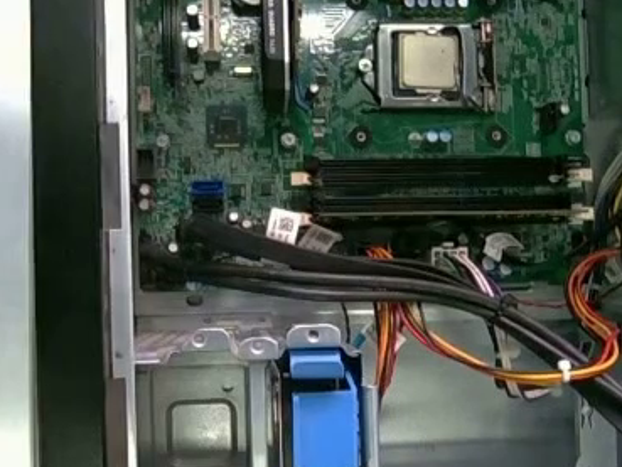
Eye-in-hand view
pixel (x=369, y=96) depth = 36.4 centimeters
pixel (x=219, y=19) distance from lens = 34.9 centimeters
pixel (x=96, y=339) camera range = 18.9 centimeters
pixel (x=206, y=270) z-depth = 29.2 centimeters
pixel (x=388, y=311) distance from viewpoint = 30.0 centimeters
pixel (x=565, y=110) depth estimate = 36.5 centimeters
pixel (x=145, y=95) distance from lens = 34.9 centimeters
